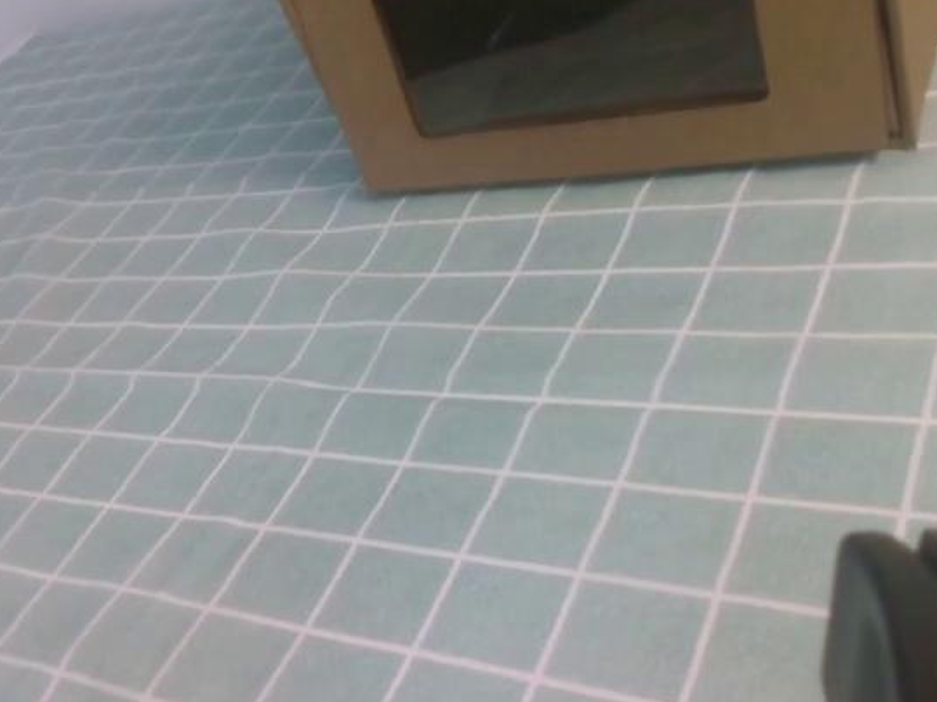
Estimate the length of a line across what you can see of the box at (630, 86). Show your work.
True span ≈ 28.9 cm
Edges: (324, 86), (925, 86)
Span in the image = 925 - 324 = 601 px
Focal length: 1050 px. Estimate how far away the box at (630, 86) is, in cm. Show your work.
Depth = focal length × true span / span in the image = 1050 × 28.9 / 601 = 50.5 cm
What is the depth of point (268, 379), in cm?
50.2
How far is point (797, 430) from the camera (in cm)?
36.4
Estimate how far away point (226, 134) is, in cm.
74.4
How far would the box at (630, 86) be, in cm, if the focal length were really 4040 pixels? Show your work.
Depth = focal length × true span / span in the image = 4040 × 28.9 / 601 = 194.3 cm
